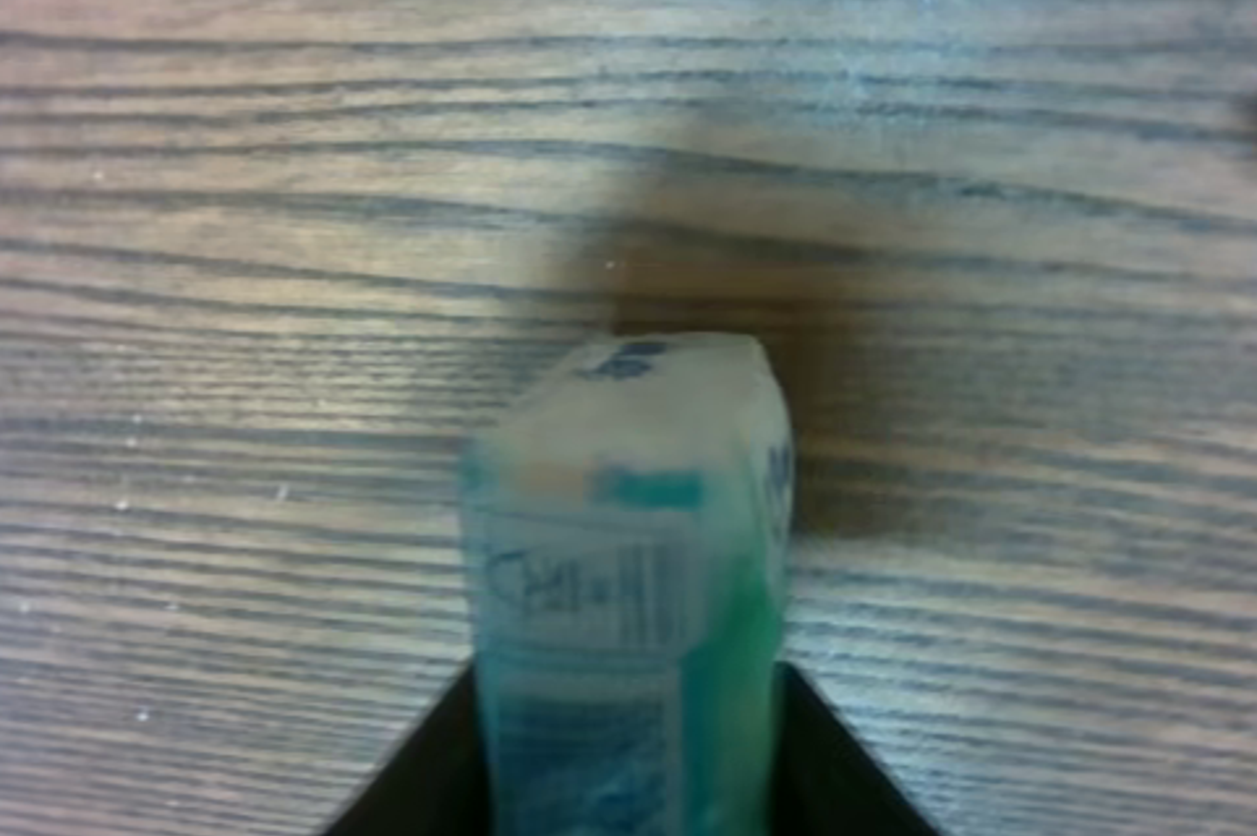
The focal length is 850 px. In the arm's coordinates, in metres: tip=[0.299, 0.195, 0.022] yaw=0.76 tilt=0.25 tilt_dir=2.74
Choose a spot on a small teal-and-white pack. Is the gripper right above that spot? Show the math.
Small teal-and-white pack: at (625, 555)
Where the gripper would land: (657, 704)
Offset right in the picture ~ 0.000 m
Offset up in the picture ~ 0.028 m
Picture right, in the arm's axes = (cos(yaw), sin(yaw)) = (cos(0.76), sin(0.76)) = (0.725, 0.689)
Picture up, in the arm's axes = (-sin(yaw), cos(yaw)) = (-0.689, 0.725)
Move = offset right * picture right + offset up * picture up = 0.000 * (0.725, 0.689) + 0.028 * (-0.689, 0.725) = (-0.019, 0.020) m
Goal = tip + move = (0.299, 0.195) + (-0.019, 0.020) = (0.280, 0.215) m
Length of the move = sqrt((-0.019)**2 + 0.020**2) = 0.028 m
Lined up (within 0.02 m)? 0.028 >= 0.02, so no
